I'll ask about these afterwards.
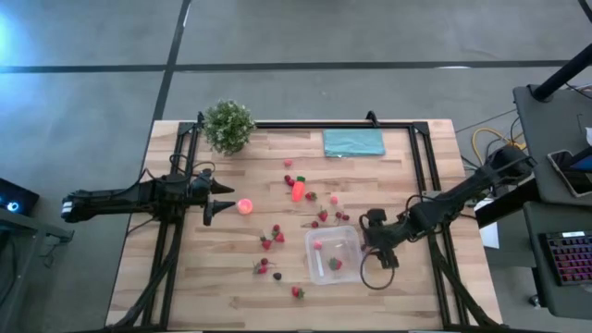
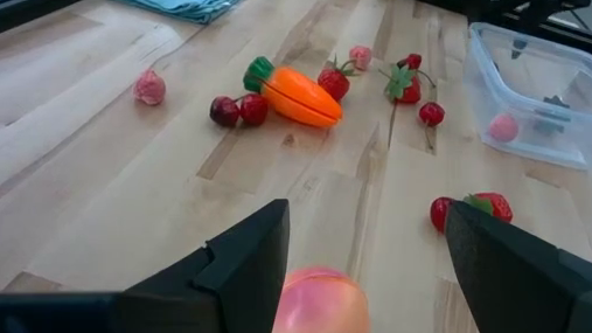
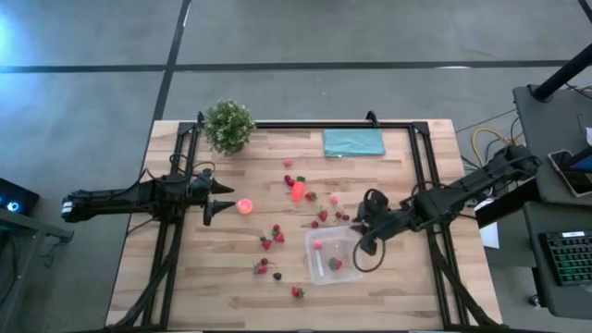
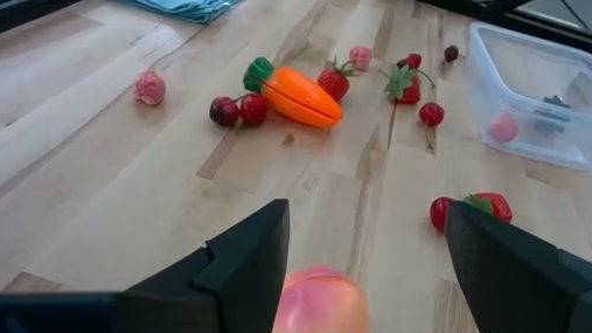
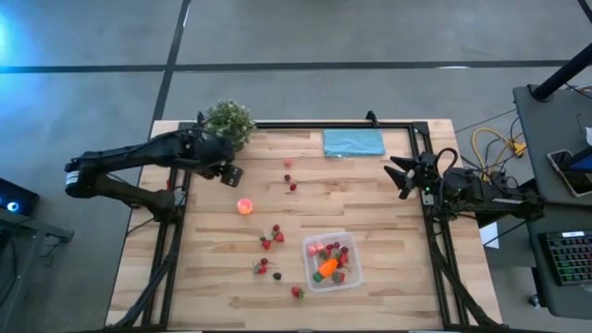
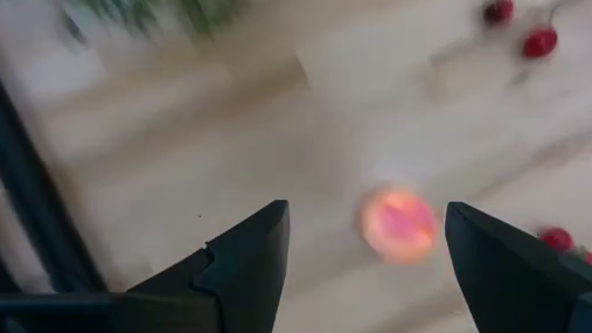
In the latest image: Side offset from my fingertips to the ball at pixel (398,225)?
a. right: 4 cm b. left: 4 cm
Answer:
a. right: 4 cm
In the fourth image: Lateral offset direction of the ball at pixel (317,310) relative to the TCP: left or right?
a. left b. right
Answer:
a. left
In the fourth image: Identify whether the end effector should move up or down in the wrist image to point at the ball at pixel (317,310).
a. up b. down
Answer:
b. down
